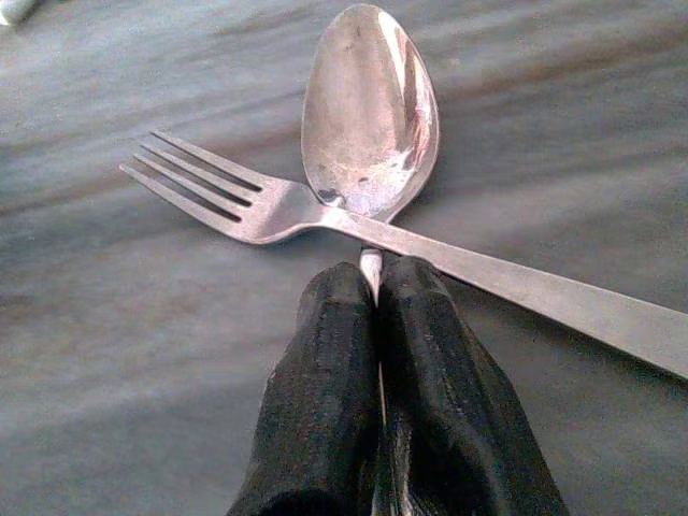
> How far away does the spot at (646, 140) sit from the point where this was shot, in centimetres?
roughly 10.6 centimetres
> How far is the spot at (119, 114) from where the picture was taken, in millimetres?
roughly 172 millimetres
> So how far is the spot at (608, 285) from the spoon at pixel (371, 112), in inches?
roughly 3.0 inches
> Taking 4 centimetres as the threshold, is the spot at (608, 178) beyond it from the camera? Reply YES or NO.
YES
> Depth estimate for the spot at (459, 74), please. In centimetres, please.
roughly 13.4 centimetres
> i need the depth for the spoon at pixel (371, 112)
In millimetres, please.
roughly 125 millimetres
